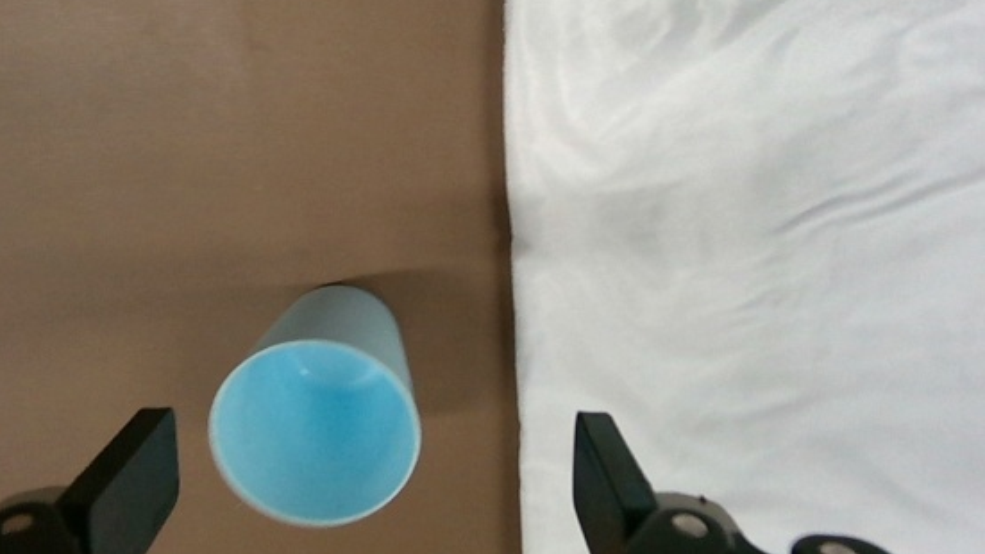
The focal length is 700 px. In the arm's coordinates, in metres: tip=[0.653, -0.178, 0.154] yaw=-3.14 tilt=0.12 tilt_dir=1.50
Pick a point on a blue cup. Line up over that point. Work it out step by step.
Blue cup: at (315, 424)
Where the gripper would land: (399, 259)
Gap right in the picture: about -0.039 m
Gap up in the picture: about -0.069 m
Picture right, in the arm's axes = (cos(yaw), sin(yaw)) = (cos(-3.14), sin(-3.14)) = (-1.000, -0.002)
Picture up, in the arm's axes = (-sin(yaw), cos(yaw)) = (0.002, -1.000)
Move = gap right * picture right + gap up * picture up = -0.039 * (-1.000, -0.002) + (-0.069) * (0.002, -1.000) = (0.039, 0.069) m
New position = tip + move = (0.653, -0.178) + (0.039, 0.069) = (0.692, -0.109) m
Distance to move = sqrt(0.039^2 + 0.069^2) = 0.079 m
Lined up before the move (within 0.02 m)? 0.079 >= 0.02, so no
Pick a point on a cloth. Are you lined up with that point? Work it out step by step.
Cloth: at (744, 79)
Where the gripper would land: (399, 259)
Gap right in the picture: about 0.150 m
Gap up in the picture: about 0.081 m
Picture right, in the arm's axes = (cos(yaw), sin(yaw)) = (cos(-3.14), sin(-3.14)) = (-1.000, -0.002)
Picture up, in the arm's axes = (-sin(yaw), cos(yaw)) = (0.002, -1.000)
Move = gap right * picture right + gap up * picture up = 0.150 * (-1.000, -0.002) + 0.081 * (0.002, -1.000) = (-0.150, -0.081) m
New position = tip + move = (0.653, -0.178) + (-0.150, -0.081) = (0.503, -0.259) m
Distance to move = sqrt((-0.150)^2 + (-0.081)^2) = 0.170 m
Lined up (within 0.02 m)? 0.170 >= 0.02, so no
